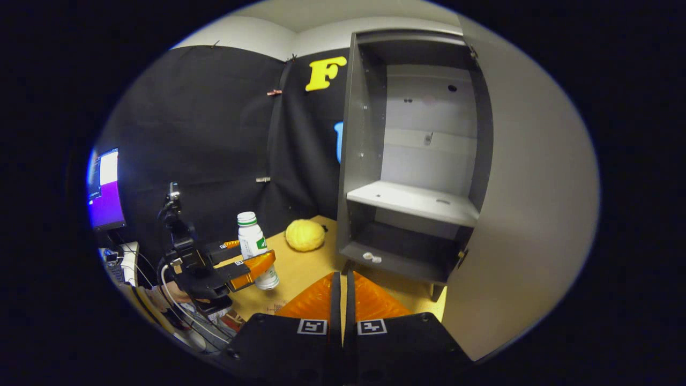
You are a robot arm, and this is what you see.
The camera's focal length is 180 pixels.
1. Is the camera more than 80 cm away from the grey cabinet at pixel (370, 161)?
No
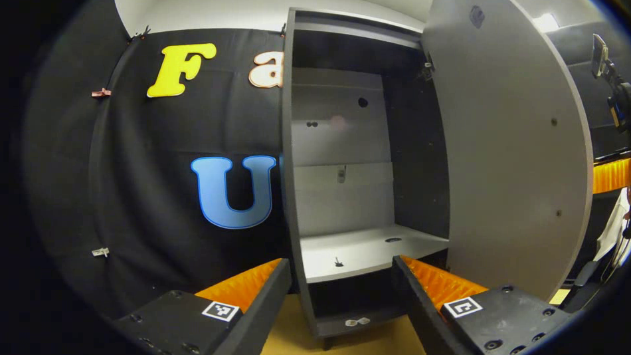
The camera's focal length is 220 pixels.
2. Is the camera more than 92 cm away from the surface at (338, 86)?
No
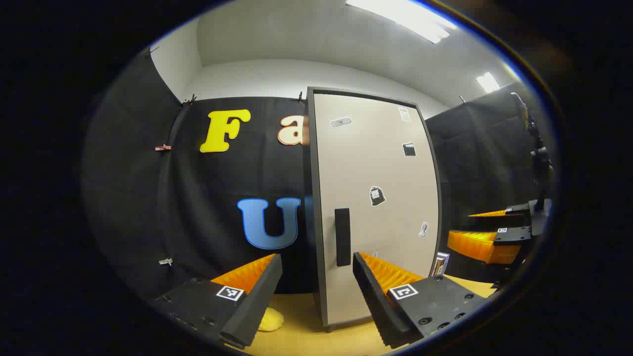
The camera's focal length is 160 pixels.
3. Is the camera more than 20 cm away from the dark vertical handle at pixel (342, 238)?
Yes
